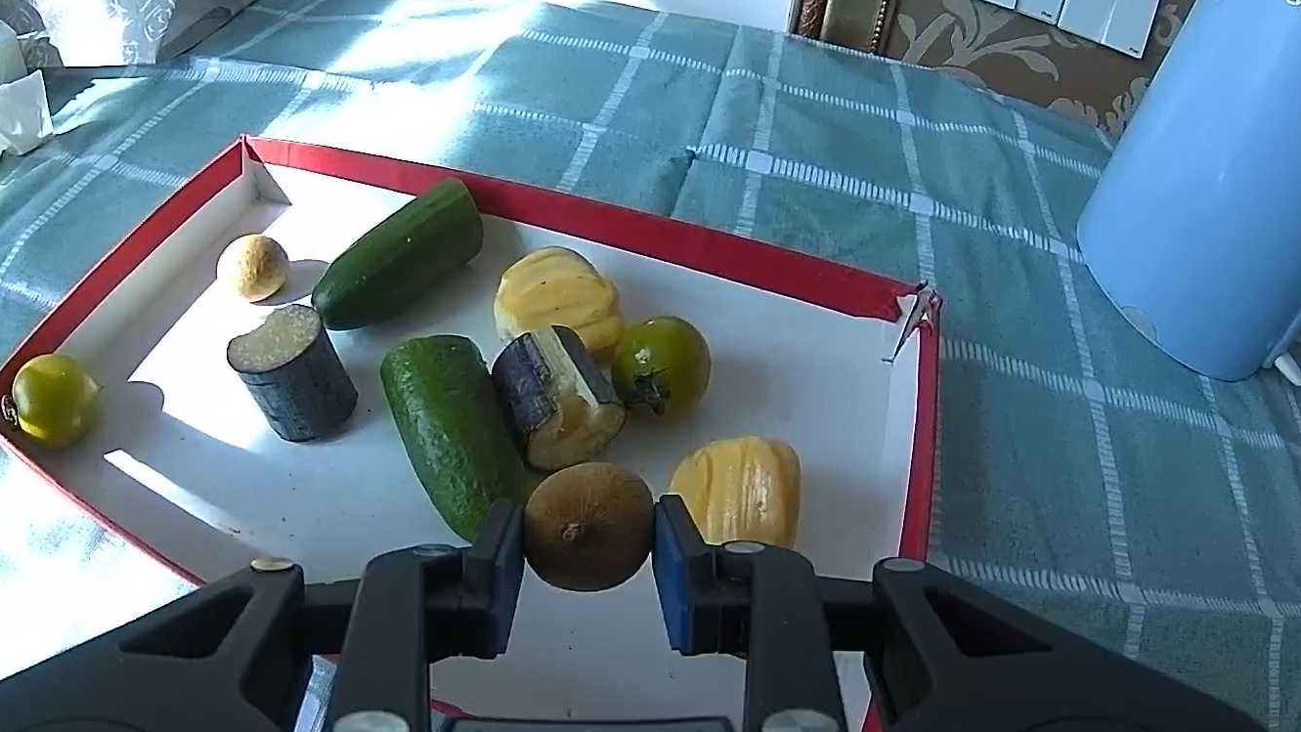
**Question:** With +z pointing forward from the camera, does the blue kettle @ (x=1177, y=260) have the greater z coordinate compared with the brown kiwi @ (x=590, y=516)?
**Answer:** Yes

**Question:** If a detector's box slid from the blue kettle @ (x=1177, y=260) onto the green tomato @ (x=661, y=366) by mistake, did it slide left or right?
**Answer:** Left

**Question:** To make the blue kettle @ (x=1177, y=260) bump the green tomato @ (x=661, y=366) by a sideways shove, should the shove go rightward or leftward, as the camera sees it?
**Answer:** Leftward

**Question:** If they were matching objects, which would take up more pixels in this wrist-camera shot, the brown kiwi @ (x=590, y=516) or the green tomato @ (x=661, y=366)?
**Answer:** The brown kiwi

**Question:** If you scatter-plot the objects' pixel coordinates on matplotlib's default y-up axes without inverting them, which of the brown kiwi @ (x=590, y=516) or the blue kettle @ (x=1177, y=260) is plotted higher?
**Answer:** The brown kiwi

